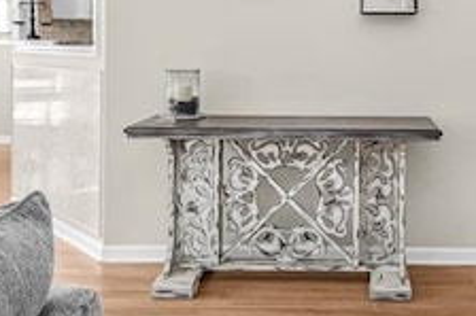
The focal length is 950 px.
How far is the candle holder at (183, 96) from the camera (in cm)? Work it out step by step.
Edge pixels: (182, 68), (182, 118)
Real span ≈ 24.5 cm
Span in the image = 118 − 68 = 50 px
Distance = focal length × real span / span in the image = 950 × 24.5 / 50 = 465.5 cm
